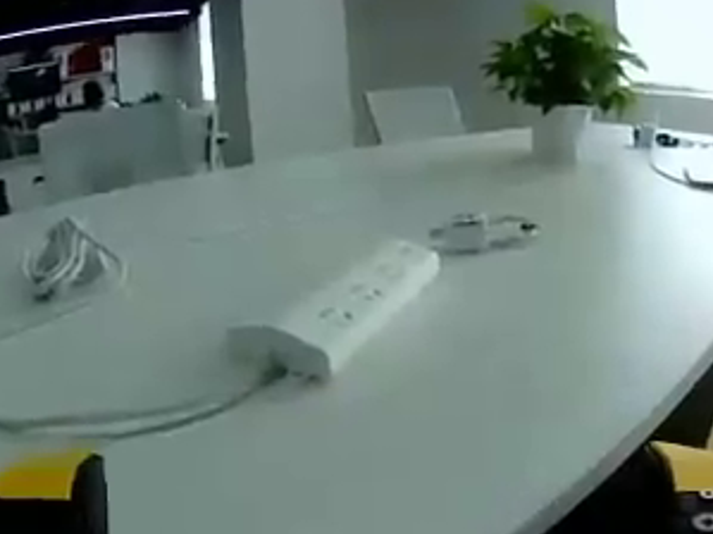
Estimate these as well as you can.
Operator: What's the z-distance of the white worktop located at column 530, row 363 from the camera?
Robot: 32.7 centimetres
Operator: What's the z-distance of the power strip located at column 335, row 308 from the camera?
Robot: 37.2 centimetres
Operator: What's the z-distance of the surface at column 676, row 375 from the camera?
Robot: 28.3 centimetres
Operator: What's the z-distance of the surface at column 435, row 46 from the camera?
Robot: 322.4 centimetres
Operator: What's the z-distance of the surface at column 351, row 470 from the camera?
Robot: 24.9 centimetres
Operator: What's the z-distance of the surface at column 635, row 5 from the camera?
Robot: 203.0 centimetres
